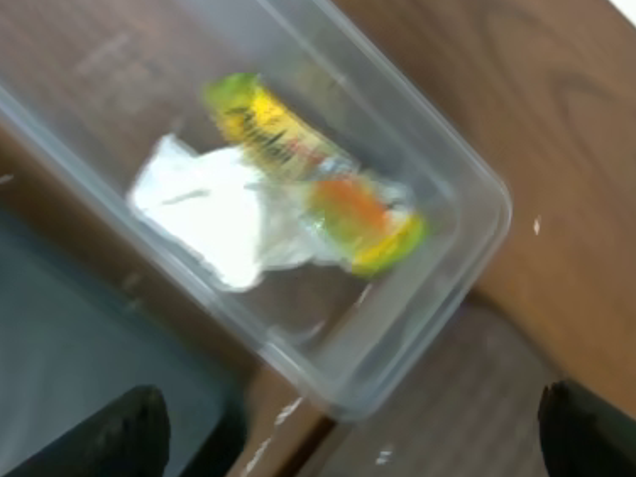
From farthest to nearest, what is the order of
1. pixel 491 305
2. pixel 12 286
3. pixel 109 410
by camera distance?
pixel 491 305 > pixel 12 286 > pixel 109 410

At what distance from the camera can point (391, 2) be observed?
37.0cm

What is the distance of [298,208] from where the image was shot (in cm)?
30.1

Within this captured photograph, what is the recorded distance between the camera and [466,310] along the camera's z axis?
0.35 m

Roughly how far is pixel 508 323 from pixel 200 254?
205 mm

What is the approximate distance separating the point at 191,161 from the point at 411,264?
0.13 m

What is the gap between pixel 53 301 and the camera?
290mm

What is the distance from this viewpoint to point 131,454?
0.08 metres

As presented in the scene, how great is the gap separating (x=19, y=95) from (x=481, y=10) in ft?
1.01

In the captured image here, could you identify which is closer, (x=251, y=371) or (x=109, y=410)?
(x=109, y=410)

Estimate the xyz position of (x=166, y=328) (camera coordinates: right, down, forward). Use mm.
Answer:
(-81, 48, 304)

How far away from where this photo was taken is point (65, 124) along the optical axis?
30.2 cm

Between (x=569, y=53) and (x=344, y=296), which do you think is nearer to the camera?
(x=344, y=296)

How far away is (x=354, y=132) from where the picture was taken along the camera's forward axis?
0.31 metres

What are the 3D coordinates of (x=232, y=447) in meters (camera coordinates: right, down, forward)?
(-0.045, 0.113, 0.306)

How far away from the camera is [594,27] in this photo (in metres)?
0.42

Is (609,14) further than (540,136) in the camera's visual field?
Yes

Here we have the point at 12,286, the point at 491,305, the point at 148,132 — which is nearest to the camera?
the point at 12,286

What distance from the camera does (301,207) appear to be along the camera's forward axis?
301 mm

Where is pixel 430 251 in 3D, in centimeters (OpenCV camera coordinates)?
(5.8, 0.6, 27.9)

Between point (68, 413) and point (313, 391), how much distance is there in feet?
0.42

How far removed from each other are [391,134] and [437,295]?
87mm

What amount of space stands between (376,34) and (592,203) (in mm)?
202
